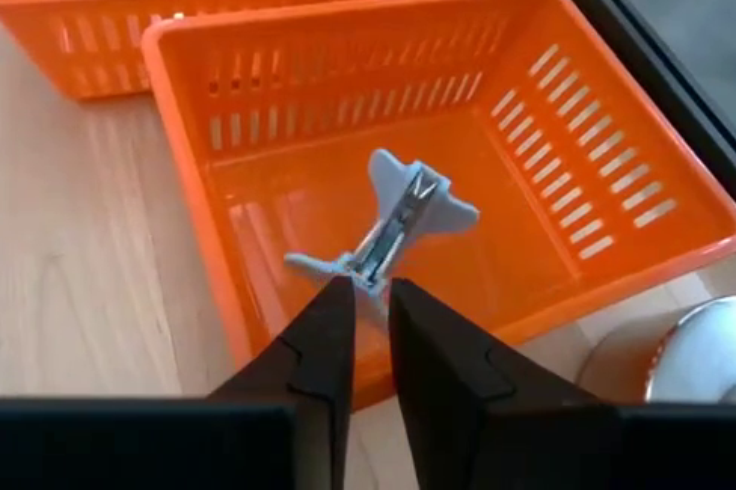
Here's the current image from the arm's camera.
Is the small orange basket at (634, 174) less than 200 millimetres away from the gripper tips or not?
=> yes
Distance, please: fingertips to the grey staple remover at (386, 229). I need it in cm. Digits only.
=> 3.0
